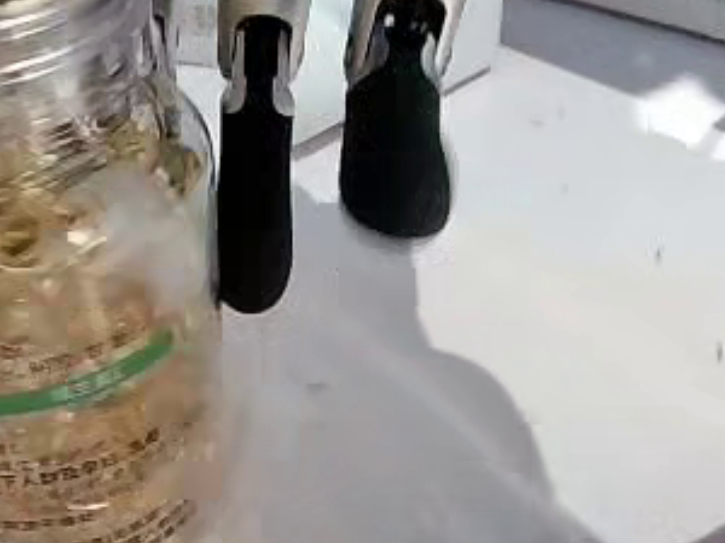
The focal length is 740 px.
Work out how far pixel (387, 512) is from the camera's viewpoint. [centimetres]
13.3 cm
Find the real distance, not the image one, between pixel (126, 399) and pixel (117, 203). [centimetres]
2.5 cm
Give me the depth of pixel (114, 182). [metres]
0.078 m
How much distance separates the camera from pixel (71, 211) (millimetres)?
75 mm
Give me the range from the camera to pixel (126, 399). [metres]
0.088 m
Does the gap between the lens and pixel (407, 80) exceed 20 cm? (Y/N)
N
